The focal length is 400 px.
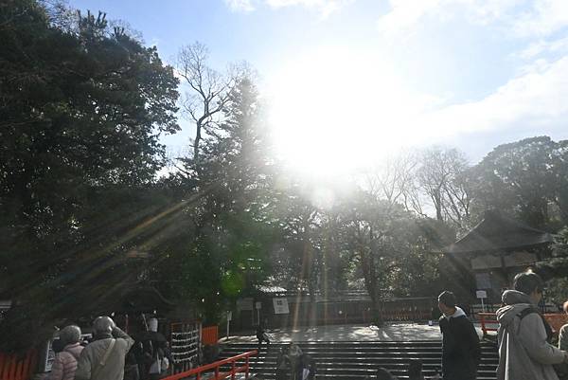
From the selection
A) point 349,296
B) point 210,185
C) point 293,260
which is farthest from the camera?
point 349,296

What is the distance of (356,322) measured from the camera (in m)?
24.4

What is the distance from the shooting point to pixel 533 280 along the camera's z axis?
2990mm

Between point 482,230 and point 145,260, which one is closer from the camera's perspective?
point 145,260

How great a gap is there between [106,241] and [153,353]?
408 cm

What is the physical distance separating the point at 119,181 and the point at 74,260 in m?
3.33

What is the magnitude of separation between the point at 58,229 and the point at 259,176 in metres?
14.1

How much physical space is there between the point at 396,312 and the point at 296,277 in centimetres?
690

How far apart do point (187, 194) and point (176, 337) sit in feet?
25.7

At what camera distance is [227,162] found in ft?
76.3

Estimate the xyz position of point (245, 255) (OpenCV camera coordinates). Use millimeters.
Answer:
(-1965, 3347, 20281)

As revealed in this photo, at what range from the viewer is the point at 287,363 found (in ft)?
35.6

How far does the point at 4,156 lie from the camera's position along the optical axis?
411 inches

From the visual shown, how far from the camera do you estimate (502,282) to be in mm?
19125

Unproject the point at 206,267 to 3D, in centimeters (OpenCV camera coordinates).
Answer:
(-366, 368, 1877)

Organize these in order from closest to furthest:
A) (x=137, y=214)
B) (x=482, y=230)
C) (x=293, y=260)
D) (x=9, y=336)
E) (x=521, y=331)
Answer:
(x=521, y=331) < (x=9, y=336) < (x=137, y=214) < (x=482, y=230) < (x=293, y=260)

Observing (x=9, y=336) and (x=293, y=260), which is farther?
(x=293, y=260)

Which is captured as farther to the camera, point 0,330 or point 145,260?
point 145,260

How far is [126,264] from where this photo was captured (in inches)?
520

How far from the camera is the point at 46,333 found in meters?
8.77

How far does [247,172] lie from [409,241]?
10525 mm

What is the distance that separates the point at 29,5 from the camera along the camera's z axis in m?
10.7

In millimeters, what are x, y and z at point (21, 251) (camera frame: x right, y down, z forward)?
(-6279, 1471, 9461)
